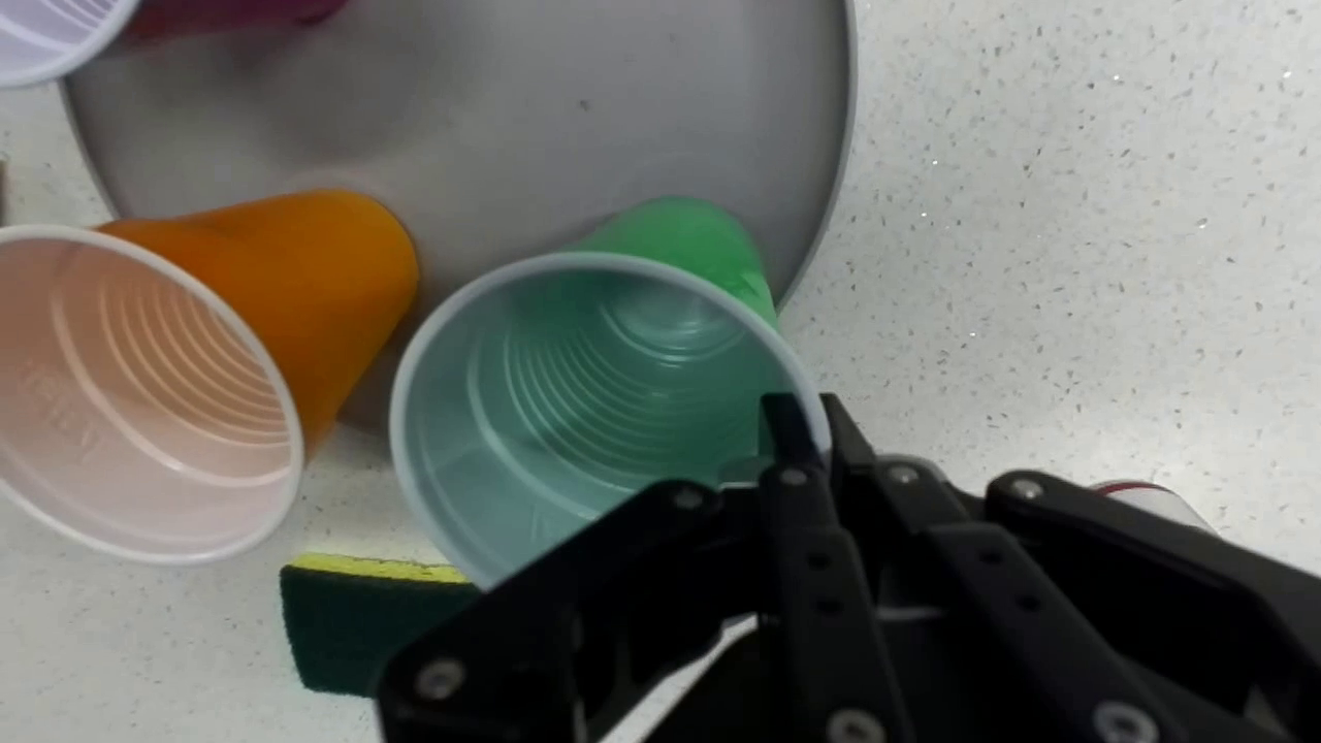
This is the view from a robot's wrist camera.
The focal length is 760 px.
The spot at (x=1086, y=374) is 0.00 m above the counter.
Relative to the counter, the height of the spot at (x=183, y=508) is 0.10 m.
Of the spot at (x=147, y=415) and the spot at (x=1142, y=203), the spot at (x=147, y=415) is higher.
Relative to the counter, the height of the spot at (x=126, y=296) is 0.09 m.
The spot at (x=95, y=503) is 0.11 m above the counter.
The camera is 0.27 m above the counter.
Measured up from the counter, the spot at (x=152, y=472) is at 0.10 m.
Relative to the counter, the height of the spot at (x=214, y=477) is 0.09 m.
